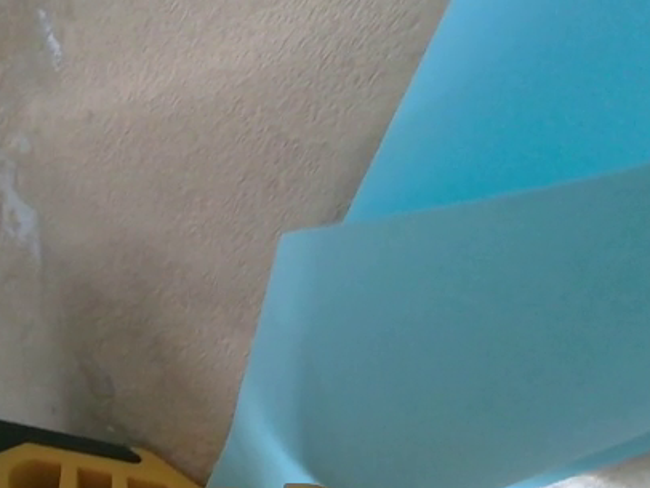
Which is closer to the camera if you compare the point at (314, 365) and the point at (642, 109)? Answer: point at (642, 109)
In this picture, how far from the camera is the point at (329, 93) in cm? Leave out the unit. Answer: 10.3
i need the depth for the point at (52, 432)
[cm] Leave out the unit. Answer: 13.2
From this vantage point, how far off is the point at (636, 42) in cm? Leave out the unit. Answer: 8.0
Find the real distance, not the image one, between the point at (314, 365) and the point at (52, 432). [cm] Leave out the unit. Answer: 6.5
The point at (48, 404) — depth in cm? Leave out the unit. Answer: 15.9
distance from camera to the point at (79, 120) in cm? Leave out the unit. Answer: 12.9
